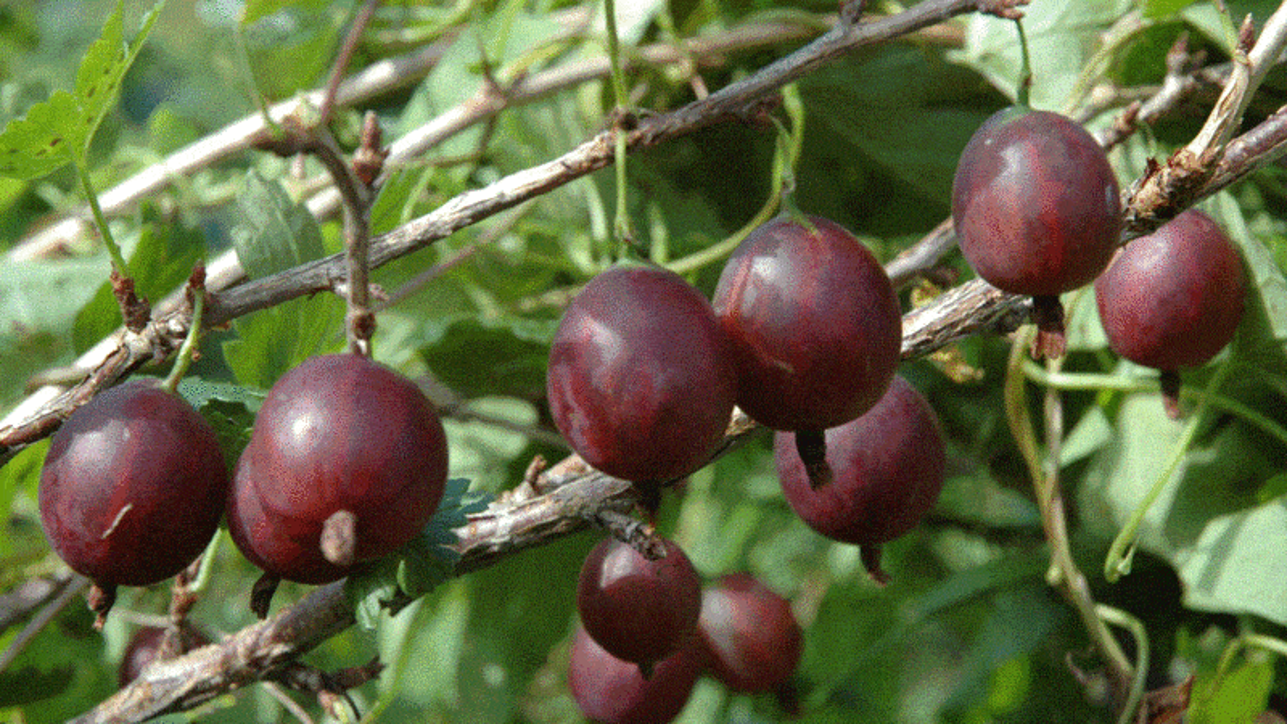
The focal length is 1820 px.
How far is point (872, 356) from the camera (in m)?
0.153
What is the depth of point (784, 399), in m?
0.154
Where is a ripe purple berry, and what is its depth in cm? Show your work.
Position in the image: (1036, 211)
Endpoints: (1017, 108), (1062, 353)
Apparent span = √((1062 - 1017)² + (353 - 108)²) = 249 px
Actual span ≈ 2.1 cm
Depth = focal length × actual span / apparent span = 1820 × 2.1 / 249 = 15.3 cm
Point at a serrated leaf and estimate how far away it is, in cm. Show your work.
Position in the image: (415, 559)
Endpoints: (357, 621), (480, 493)
Apparent span = √((480 - 357)² + (621 - 493)²) = 178 px
Actual span ≈ 1.7 cm
Depth = focal length × actual span / apparent span = 1820 × 1.7 / 178 = 17.4 cm
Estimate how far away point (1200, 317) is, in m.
0.187
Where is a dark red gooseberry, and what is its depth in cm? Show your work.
Position in the image: (337, 470)
Endpoints: (261, 567), (407, 380)
Apparent span = √((407 - 261)² + (567 - 380)²) = 237 px
Actual span ≈ 1.9 cm
Depth = focal length × actual span / apparent span = 1820 × 1.9 / 237 = 14.6 cm
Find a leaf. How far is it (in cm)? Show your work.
Position in the image: (266, 256)
Endpoints: (274, 182), (282, 374)
Apparent span = √((282 - 274)² + (374 - 182)²) = 192 px
Actual span ≈ 2.0 cm
Depth = focal length × actual span / apparent span = 1820 × 2.0 / 192 = 19.0 cm
